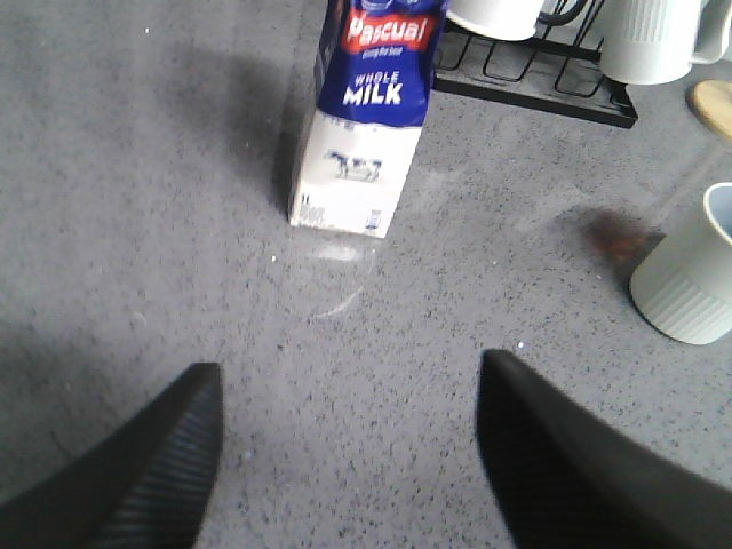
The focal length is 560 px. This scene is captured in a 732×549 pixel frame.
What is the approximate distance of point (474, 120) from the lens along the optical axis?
0.56m

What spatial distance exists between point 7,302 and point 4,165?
0.12 metres

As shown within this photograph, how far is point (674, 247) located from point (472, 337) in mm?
161

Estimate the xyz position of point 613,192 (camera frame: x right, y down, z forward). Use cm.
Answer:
(23.4, -5.3, 53.5)

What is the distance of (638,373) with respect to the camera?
40.3 centimetres

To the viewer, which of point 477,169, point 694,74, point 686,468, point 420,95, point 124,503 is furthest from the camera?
point 694,74

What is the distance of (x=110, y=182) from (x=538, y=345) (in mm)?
328

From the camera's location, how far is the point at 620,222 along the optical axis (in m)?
0.51

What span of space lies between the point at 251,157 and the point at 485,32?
0.24 metres

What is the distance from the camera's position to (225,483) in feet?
0.97

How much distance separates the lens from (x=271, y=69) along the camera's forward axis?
1.761 feet

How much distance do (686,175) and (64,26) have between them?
615 millimetres

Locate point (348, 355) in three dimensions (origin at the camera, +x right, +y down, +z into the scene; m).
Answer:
(-0.012, 0.068, 0.360)

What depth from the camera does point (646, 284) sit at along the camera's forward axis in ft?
1.42

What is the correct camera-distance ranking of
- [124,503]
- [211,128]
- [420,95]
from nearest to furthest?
[124,503]
[420,95]
[211,128]

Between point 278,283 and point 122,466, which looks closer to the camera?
point 122,466

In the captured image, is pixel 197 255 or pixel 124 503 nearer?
pixel 124 503

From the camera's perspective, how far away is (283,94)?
1.691 feet

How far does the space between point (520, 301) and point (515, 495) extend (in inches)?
13.54

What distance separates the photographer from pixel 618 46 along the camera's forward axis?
1.779 ft

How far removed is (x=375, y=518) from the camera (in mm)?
302

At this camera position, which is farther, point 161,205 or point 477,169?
point 477,169

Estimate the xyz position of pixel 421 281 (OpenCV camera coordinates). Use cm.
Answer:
(4.0, 2.4, 41.3)
